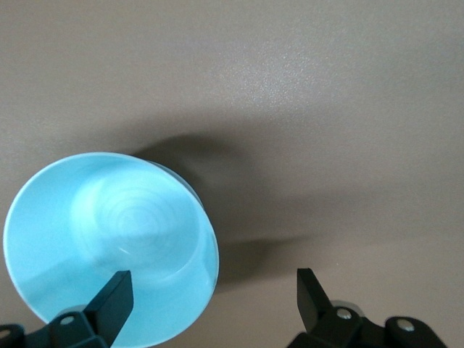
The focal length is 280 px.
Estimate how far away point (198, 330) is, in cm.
21.7
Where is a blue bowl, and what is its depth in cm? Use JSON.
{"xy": [98, 214], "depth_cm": 19.8}
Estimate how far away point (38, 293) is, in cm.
17.5
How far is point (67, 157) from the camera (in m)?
0.153
